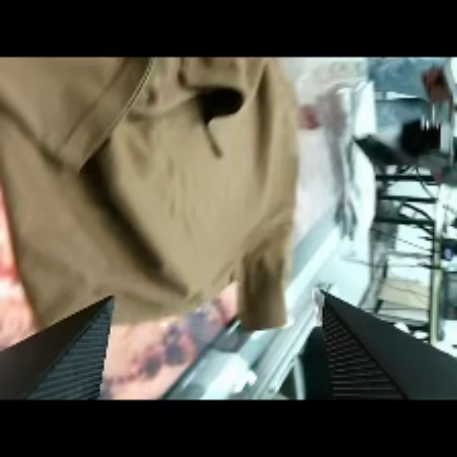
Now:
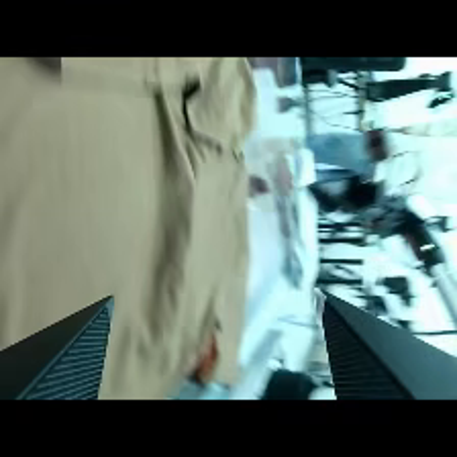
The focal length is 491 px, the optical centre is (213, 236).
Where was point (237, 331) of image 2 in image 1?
[270, 286]
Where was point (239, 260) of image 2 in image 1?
[278, 209]
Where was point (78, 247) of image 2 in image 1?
[65, 211]
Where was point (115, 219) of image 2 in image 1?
[115, 175]
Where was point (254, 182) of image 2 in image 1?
[302, 120]
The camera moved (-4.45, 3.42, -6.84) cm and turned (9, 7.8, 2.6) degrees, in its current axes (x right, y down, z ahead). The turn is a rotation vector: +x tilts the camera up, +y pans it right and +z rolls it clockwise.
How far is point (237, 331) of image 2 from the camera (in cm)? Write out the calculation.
Same point in image 1: (270, 286)
Lens distortion: small
Without the rotation = (270, 286) rotated by (-9, -7.8, -2.6) degrees = (207, 364)
Parallax in y = 364 - 331 = 33 px
Pixels from centre = 364 - 236 = 128 px
Depth = (focal length · move down - pixels from centre · move ahead) / parallax = (491 · 3.42 - 128 · (-6.84)) / 33 = (1679.22 - (-875.52)) / 33 = 2554.74 / 33 = 77.4 cm
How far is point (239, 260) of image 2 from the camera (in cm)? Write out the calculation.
Same point in image 1: (278, 209)
Lens distortion: small
Without the rotation = (278, 209) rotated by (-9, -7.8, -2.6) degrees = (211, 285)
Parallax in x = 211 - 239 = -28 px
Pixels from centre = 211 - 213 = -2 px
Depth = (focal length · move right - pixels from centre · move ahead) / parallax = (491 · (-4.45) - (-2) · (-6.84)) / (-28) = (-2184.95 - 13.68) / (-28) = -2198.63 / (-28) = 78.5 cm
